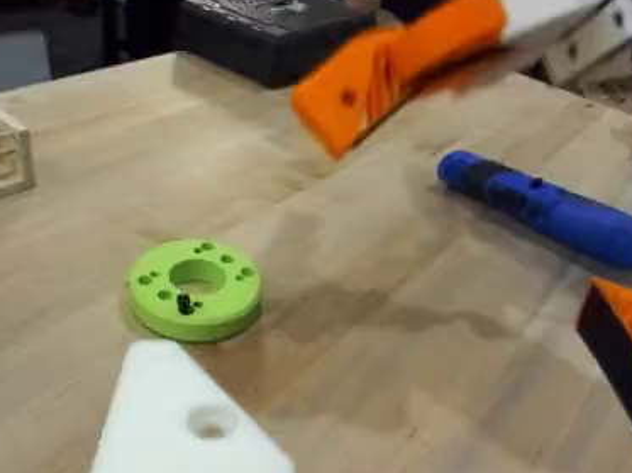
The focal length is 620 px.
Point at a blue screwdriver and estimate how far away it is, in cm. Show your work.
Location: (575, 219)
Opposite edges: (553, 239), (573, 194)
Span in the image = sqrt((573 - 553)**2 + (239 - 194)**2) = 49 px
Real span ~ 4.2 cm
Distance from the camera = focal length * real span / span in the image = 620 * 4.2 / 49 = 53.1 cm
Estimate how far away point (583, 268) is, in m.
0.529
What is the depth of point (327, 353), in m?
0.402
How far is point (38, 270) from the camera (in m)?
0.423
